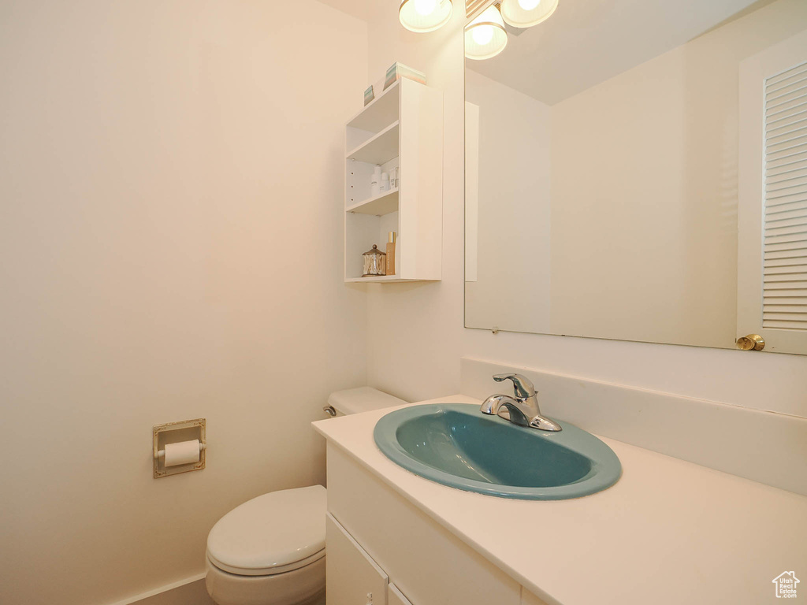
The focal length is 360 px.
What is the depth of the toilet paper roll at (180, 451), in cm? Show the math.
Endpoints: (164, 455), (200, 451)
True size ≈ 12.4 cm
Size in the image = √((200 − 164)² + (455 − 451)²) = 36 px
Depth = focal length × true size / size in the image = 360 × 12.4 / 36 = 124.0 cm
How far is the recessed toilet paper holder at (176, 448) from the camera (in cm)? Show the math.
Endpoints: (179, 421), (179, 473)
True size ≈ 18.6 cm
Size in the image = 473 − 421 = 52 px
Depth = focal length × true size / size in the image = 360 × 18.6 / 52 = 128.8 cm
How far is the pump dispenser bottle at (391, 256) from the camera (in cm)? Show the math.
Endpoints: (391, 231), (390, 275)
True size ≈ 15.9 cm
Size in the image = √((391 − 390)² + (275 − 231)²) = 44 px
Depth = focal length × true size / size in the image = 360 × 15.9 / 44 = 130.1 cm
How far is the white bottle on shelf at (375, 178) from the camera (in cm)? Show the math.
Endpoints: (377, 164), (374, 196)
True size ≈ 13.2 cm
Size in the image = √((377 − 374)² + (196 − 164)²) = 32 px
Depth = focal length × true size / size in the image = 360 × 13.2 / 32 = 148.5 cm
